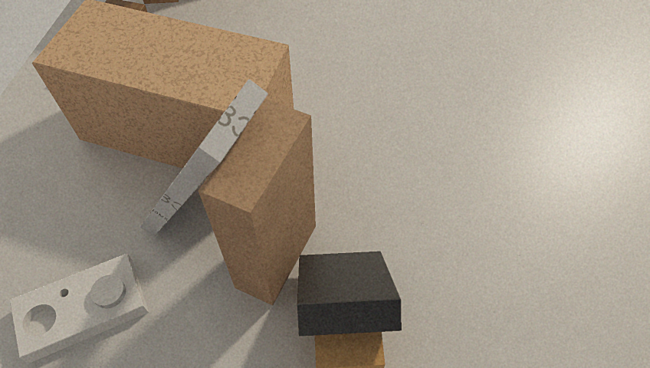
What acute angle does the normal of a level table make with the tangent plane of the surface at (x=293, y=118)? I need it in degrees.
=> 90°.
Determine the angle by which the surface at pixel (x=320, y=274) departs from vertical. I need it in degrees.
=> 44°.
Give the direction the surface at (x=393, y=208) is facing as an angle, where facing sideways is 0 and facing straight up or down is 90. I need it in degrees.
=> 90°.
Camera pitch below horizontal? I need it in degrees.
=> 57°.
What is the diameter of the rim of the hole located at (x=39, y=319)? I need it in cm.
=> 2 centimeters.
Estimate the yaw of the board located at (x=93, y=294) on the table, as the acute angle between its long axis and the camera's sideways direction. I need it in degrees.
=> 25°.
